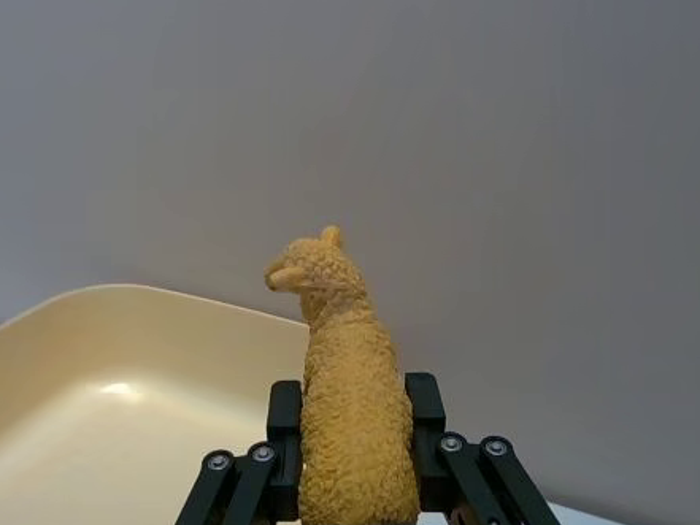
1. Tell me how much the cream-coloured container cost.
Can't tell its price from a photo.
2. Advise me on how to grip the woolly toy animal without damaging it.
Hold it gently but firmly around its body, keeping pressure off the ears and head.
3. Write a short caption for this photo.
Toy animal held in a black gripper
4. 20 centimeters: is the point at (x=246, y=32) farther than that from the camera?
yep
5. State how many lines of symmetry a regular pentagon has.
A regular pentagon has five lines of symmetry.
